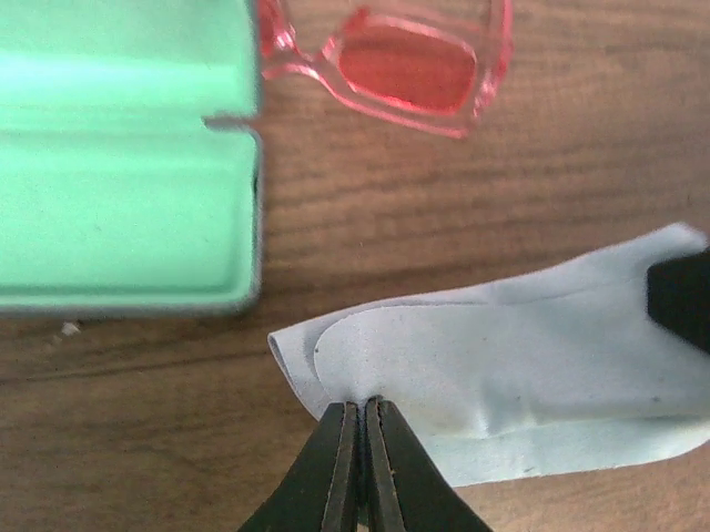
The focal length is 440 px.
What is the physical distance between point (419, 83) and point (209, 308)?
12.6 centimetres

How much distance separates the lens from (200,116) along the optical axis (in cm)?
15.4

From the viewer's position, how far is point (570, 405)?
0.365 ft

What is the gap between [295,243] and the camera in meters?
0.161

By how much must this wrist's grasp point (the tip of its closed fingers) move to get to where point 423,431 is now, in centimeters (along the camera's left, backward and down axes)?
(-1.5, -1.4, 0.6)

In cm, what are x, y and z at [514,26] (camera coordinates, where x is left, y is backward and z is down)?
(-7.5, -20.8, -11.8)

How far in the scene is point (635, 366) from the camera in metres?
0.108

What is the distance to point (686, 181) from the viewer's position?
0.637 ft

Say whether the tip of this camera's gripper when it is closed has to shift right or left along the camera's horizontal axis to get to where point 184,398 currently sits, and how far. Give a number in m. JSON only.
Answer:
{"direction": "left", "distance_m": 0.057}

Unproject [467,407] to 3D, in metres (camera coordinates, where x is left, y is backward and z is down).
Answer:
(-0.027, -0.109, 0.035)

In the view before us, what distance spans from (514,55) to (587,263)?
13.3 centimetres

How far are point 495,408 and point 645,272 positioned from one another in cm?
5.0

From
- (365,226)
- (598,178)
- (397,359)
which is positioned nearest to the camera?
(397,359)

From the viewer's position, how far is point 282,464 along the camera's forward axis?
13.8 centimetres

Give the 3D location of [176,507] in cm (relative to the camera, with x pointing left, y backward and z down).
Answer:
(5.6, -13.1, 7.2)

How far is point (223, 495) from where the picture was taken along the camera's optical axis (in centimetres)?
13.4

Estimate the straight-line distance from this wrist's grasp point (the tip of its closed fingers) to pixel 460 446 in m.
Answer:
0.035

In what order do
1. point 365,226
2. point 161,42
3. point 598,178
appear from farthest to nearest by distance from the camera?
point 598,178
point 365,226
point 161,42

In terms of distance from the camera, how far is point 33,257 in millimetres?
146

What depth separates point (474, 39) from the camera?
0.663 feet

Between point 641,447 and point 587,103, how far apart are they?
0.155m

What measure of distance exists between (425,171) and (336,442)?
0.424ft

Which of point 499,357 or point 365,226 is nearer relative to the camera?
point 499,357

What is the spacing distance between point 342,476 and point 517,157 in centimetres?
16.1

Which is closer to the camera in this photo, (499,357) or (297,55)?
(499,357)

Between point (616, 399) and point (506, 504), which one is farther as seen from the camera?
point (506, 504)

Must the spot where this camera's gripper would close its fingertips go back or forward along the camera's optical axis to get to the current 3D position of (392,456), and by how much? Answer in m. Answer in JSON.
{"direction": "back", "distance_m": 0.028}
